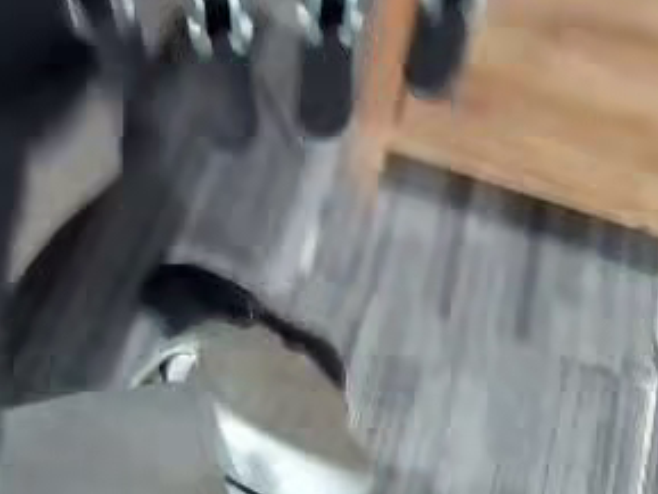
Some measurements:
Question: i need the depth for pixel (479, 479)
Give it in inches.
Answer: 32.7 in

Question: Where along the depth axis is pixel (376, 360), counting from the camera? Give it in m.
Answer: 0.861 m

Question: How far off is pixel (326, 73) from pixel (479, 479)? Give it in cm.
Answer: 75.9 cm

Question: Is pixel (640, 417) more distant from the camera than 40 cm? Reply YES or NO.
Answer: YES

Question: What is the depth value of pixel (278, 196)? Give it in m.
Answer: 0.917 m

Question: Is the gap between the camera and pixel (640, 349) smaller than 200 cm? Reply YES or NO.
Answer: YES

